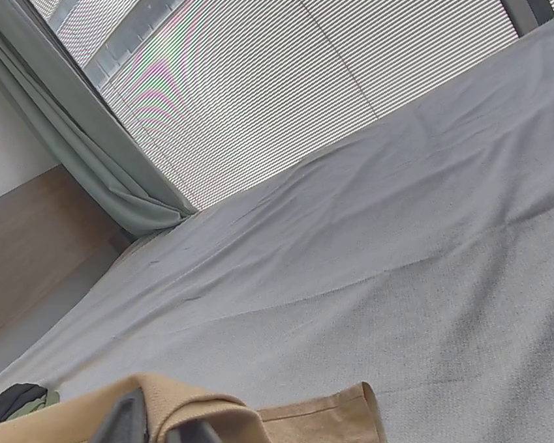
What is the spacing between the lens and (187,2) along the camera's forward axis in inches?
38.49

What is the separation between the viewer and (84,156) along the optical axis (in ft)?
3.653

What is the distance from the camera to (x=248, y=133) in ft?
3.776

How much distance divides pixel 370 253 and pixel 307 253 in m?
0.114

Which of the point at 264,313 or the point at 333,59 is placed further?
the point at 333,59

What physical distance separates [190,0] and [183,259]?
84.6 cm

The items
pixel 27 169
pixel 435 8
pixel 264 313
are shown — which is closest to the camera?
pixel 264 313

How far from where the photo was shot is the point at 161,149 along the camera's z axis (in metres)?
1.221

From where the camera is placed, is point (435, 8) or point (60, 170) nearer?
point (435, 8)

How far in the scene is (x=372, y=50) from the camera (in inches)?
38.97

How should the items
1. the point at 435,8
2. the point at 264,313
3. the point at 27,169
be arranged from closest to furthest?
1. the point at 264,313
2. the point at 435,8
3. the point at 27,169

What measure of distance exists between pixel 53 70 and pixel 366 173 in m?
1.129

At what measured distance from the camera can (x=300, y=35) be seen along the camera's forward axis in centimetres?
99.7

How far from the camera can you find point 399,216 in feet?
1.519

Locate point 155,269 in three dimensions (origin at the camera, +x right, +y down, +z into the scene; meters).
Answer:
(-0.314, 0.129, 0.851)

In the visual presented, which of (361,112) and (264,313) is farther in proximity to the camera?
(361,112)

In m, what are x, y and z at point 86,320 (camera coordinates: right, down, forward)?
(-0.472, 0.263, 0.751)

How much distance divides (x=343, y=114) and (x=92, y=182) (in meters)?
0.930

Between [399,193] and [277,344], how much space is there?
291 millimetres

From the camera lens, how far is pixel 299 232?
59.7 cm

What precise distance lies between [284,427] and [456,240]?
248 millimetres

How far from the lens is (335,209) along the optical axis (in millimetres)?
597

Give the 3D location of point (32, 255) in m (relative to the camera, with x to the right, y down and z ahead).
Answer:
(-0.832, 0.125, 0.957)
